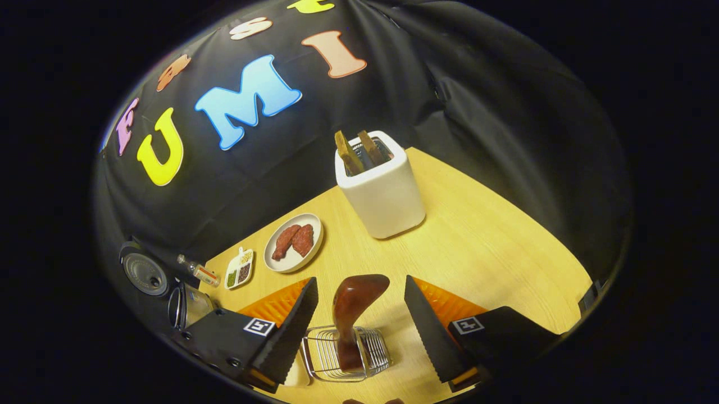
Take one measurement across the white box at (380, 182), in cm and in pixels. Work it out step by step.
True span ≈ 10.4 cm
Endpoints: (345, 196), (412, 170)
Span in the image = √((412 - 345)² + (196 - 170)²) = 72 px
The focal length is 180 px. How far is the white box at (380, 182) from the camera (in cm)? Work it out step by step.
Distance = focal length × true span / span in the image = 180 × 10.4 / 72 = 26.0 cm
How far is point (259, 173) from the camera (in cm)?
55.3
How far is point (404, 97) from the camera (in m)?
0.563
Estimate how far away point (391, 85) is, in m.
0.534
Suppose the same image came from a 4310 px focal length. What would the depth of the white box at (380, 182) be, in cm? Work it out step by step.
Distance = focal length × true span / span in the image = 4310 × 10.4 / 72 = 622.6 cm
